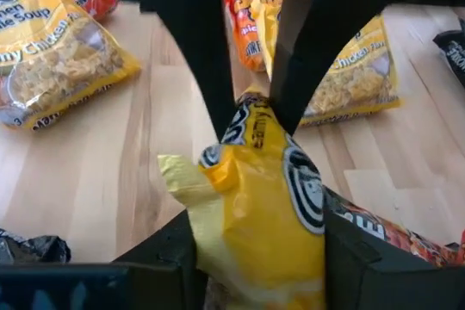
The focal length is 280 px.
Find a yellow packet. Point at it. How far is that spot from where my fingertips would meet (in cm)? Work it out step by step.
Where the fingertips would meet: pixel (253, 206), depth ≈ 11.0 cm
Yellow packet: pixel (251, 219), depth ≈ 7.1 cm
Forward = object depth − fingertip depth = 7.1 − 11.0 = -3.9 cm
Right of the fingertips ≈ -0.4 cm
Down from the fingertips ≈ -0.3 cm
Distance = √(forward² + right² + down²) = √((-3.9)² + (-0.4)² + (-0.3)²) = 3.9 cm
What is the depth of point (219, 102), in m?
0.103
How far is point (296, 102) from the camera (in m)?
0.101
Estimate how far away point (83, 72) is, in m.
0.230
